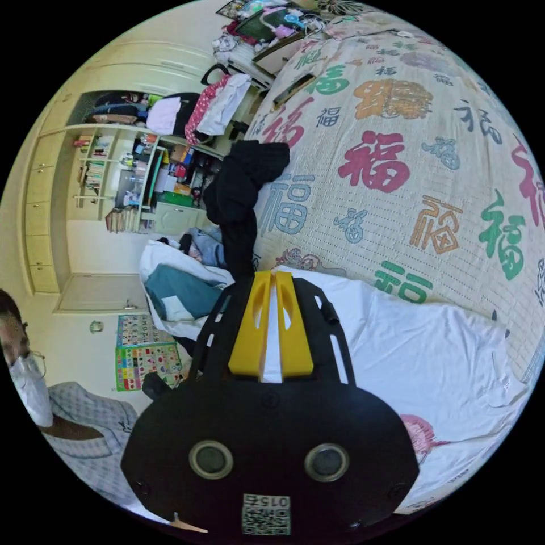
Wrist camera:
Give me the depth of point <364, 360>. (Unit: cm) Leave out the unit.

19

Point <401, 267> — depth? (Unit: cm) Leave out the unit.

17

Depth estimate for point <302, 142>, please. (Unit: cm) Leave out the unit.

28

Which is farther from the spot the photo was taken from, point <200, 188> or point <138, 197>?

point <200, 188>

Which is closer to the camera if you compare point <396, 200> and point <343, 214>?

point <396, 200>

